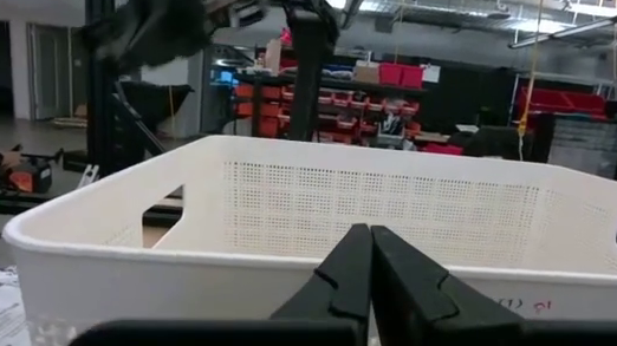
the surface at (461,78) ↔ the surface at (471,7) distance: 0.89 m
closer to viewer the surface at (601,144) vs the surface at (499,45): the surface at (601,144)
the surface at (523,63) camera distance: 4.02 m
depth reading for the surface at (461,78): 3.68 m
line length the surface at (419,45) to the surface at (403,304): 4.42 m
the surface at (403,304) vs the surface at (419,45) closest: the surface at (403,304)
